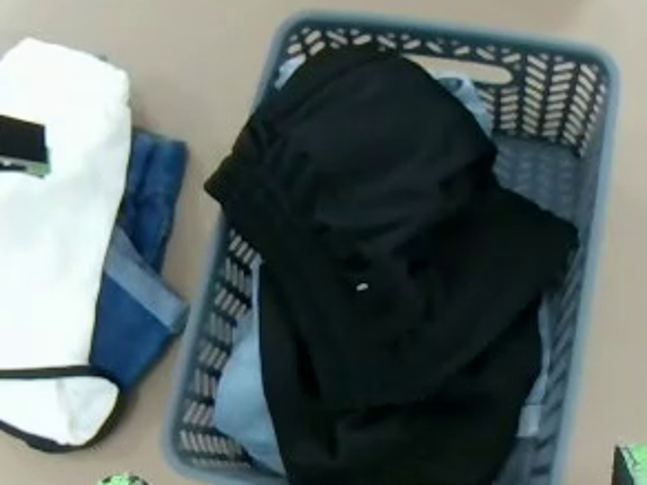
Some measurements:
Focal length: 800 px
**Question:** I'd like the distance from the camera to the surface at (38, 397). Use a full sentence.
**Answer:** In camera coordinates, the surface at (38, 397) has a depth of 21.8 inches.

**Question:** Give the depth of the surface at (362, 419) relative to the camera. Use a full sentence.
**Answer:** The depth of the surface at (362, 419) is 17.6 inches.

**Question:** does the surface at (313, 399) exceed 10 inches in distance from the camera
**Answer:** Yes.

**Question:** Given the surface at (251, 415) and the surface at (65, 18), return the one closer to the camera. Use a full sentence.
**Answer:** Of the surface at (65, 18) and the surface at (251, 415), the one nearer the lens is the surface at (251, 415).

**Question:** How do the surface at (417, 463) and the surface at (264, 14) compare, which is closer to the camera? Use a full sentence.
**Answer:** Of the two, the surface at (417, 463) and the surface at (264, 14), the one nearest the camera is the surface at (417, 463).

